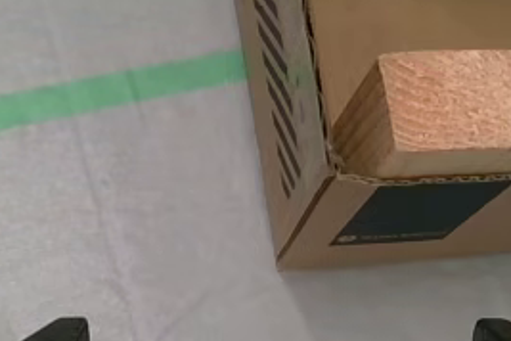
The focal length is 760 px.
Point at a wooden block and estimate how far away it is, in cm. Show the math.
Pixel: (429, 113)
Endpoints: (444, 50), (450, 173)
Size in the image = sqrt((450 - 444)^2 + (173 - 50)^2) = 123 px
Real size: about 4.1 cm
Distance = focal length * real size / size in the image = 760 * 4.1 / 123 = 25.3 cm
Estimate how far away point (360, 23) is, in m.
0.40
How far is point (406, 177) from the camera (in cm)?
26.2
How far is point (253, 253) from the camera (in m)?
0.36
